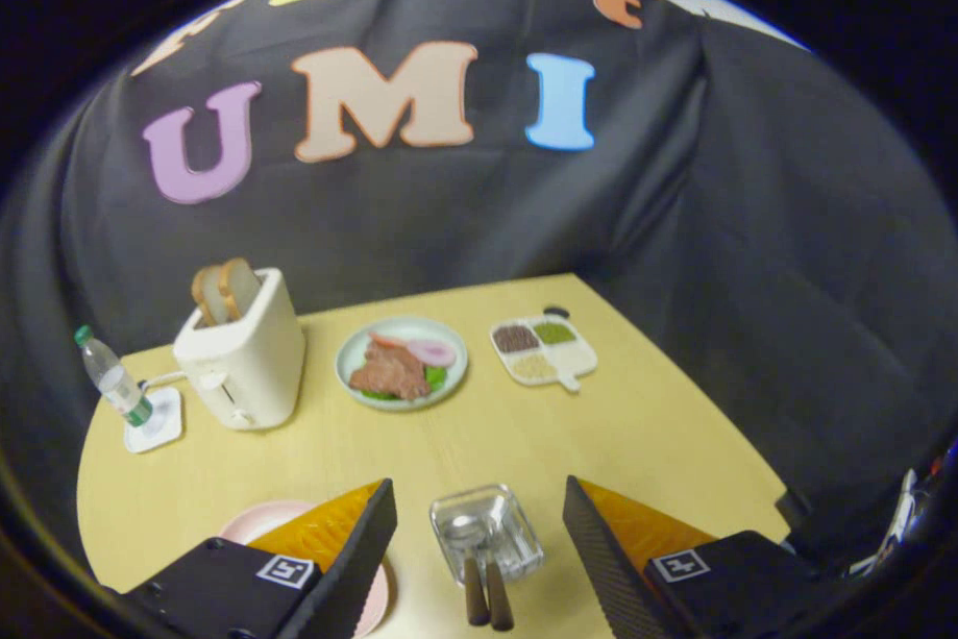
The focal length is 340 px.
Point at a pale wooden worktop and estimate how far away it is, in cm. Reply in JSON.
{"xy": [540, 435], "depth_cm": 45.0}
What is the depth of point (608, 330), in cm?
68.4
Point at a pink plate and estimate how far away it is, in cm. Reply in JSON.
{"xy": [269, 520], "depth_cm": 27.8}
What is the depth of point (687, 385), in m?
0.545
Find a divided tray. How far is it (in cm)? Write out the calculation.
Pixel: (543, 351)
Edge pixels: (492, 343), (598, 359)
Size in the image = √((598 − 492)² + (359 − 343)²) = 107 px
True size ≈ 18.7 cm
Distance from the camera = focal length × true size ÷ size in the image = 340 × 18.7 ÷ 107 = 59.4 cm
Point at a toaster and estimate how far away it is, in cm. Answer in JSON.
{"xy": [243, 357], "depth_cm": 31.7}
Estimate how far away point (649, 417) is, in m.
0.481
